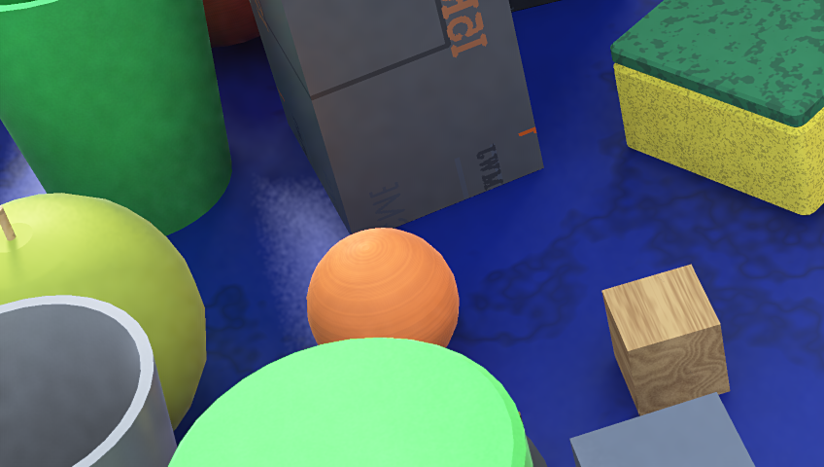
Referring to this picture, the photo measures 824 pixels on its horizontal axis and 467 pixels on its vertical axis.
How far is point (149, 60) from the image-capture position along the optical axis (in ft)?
1.872

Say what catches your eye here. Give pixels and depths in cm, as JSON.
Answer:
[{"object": "cube", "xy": [667, 340], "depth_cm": 49.8}]

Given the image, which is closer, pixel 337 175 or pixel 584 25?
pixel 337 175

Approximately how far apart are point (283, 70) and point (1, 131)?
0.136 meters

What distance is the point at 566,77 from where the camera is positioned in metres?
0.636

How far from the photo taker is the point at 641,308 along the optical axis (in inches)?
20.02

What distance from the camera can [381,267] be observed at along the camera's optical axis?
1.701ft

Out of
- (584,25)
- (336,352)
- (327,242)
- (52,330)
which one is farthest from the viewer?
(584,25)

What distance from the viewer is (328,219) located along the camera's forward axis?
60.5 centimetres

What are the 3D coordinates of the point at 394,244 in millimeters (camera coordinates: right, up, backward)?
(-5, -3, -524)

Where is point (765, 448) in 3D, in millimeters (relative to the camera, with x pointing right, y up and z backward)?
(92, -56, -496)

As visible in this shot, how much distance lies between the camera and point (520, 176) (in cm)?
60.0

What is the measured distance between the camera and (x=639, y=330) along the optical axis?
0.502 metres

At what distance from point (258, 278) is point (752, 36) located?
166mm

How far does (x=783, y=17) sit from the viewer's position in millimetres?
568

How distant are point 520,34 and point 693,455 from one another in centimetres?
24.4

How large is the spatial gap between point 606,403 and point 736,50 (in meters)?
0.116

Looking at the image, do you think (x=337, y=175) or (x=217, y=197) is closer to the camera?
(x=337, y=175)
